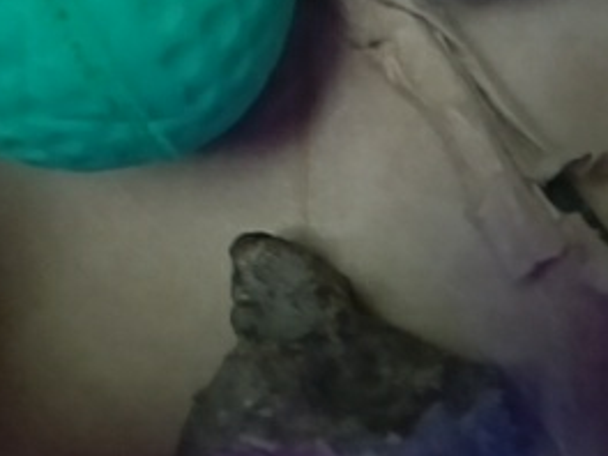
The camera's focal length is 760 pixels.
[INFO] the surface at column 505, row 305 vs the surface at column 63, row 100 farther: The surface at column 505, row 305.
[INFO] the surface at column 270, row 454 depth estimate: 67 millimetres.
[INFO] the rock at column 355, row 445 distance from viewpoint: 66 millimetres.
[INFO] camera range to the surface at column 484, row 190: 80 millimetres.
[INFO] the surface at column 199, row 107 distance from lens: 68 millimetres.
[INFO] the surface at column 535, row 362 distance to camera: 86 millimetres.
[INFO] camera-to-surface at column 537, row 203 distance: 80 millimetres.
